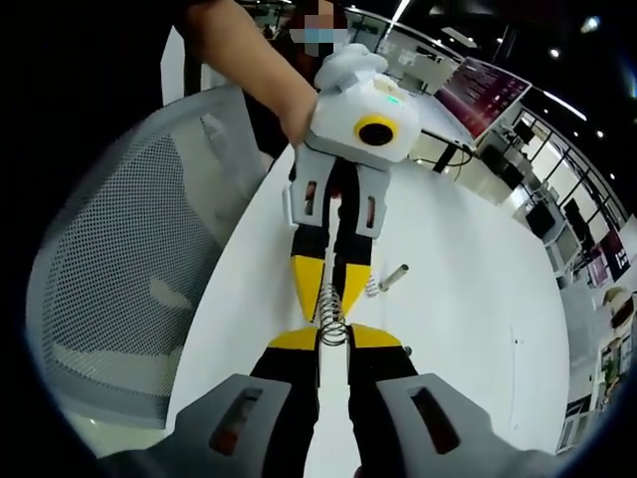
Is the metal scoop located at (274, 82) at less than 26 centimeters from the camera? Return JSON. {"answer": null}
Tell me the distance between the camera and the point at (184, 164). In cm, please. Round it. Return JSON. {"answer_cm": 20}
